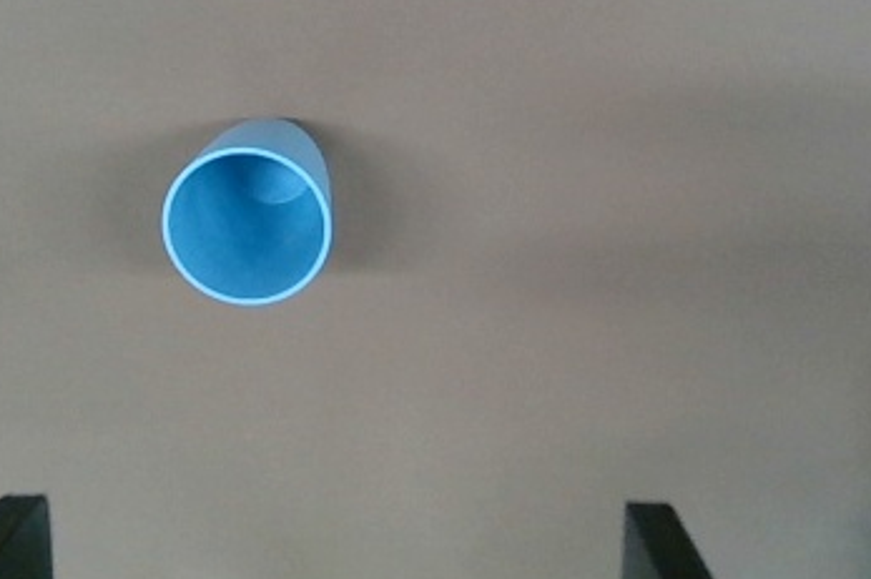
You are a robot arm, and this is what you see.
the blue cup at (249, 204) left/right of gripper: left
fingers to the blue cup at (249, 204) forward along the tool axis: 0.380 m
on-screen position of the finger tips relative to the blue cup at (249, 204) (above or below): below
